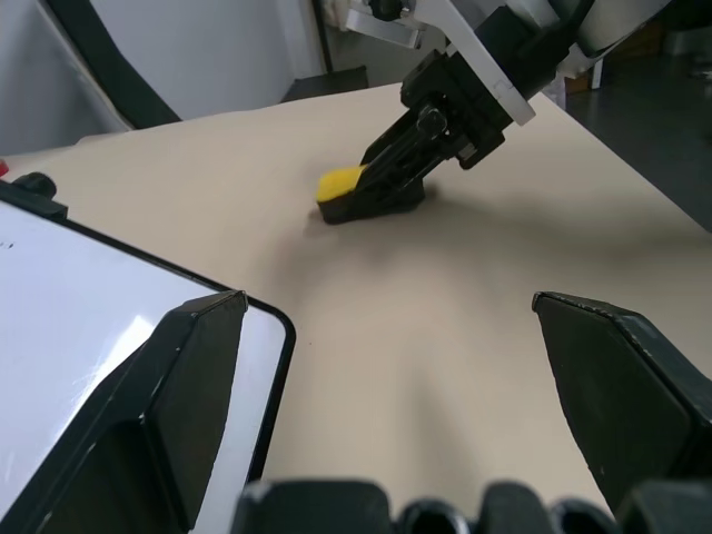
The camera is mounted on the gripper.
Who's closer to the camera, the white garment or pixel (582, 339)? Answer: white garment not visible
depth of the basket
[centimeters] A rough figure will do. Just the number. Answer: not in view
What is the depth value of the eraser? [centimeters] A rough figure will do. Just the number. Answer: 28
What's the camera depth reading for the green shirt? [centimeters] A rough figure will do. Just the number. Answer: not in frame
